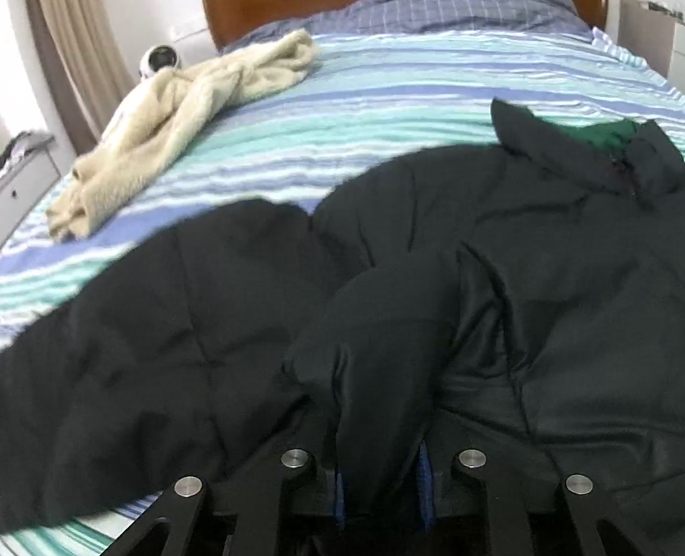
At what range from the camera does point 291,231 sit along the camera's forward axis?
0.22 meters

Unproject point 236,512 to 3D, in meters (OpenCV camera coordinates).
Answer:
(-0.024, 0.049, 0.061)

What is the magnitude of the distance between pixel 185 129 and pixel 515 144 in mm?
409

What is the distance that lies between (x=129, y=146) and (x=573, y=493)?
55.1 cm

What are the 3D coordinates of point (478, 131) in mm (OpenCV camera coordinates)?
(142, -162, 336)

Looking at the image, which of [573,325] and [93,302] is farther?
[93,302]

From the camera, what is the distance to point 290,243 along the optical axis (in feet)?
0.68

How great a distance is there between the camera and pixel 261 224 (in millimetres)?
215

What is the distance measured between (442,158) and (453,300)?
0.528 ft

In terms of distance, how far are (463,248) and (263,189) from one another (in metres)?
0.20

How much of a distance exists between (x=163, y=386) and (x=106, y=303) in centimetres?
7.8

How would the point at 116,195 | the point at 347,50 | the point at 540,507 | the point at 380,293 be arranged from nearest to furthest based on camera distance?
the point at 540,507
the point at 380,293
the point at 116,195
the point at 347,50

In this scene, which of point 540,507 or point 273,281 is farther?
point 273,281

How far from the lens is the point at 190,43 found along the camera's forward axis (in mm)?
1386

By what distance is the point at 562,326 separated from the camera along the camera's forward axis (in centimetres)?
13.2

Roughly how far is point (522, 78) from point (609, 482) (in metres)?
0.62

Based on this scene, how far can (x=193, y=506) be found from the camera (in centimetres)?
5.8

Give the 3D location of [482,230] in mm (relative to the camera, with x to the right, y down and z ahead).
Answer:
(79, -28, 189)

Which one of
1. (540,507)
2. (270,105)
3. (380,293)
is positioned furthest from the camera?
(270,105)

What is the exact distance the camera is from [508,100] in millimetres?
401

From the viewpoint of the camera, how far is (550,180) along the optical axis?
0.708 ft

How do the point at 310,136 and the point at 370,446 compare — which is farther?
the point at 310,136

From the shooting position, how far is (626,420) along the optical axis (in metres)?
0.10
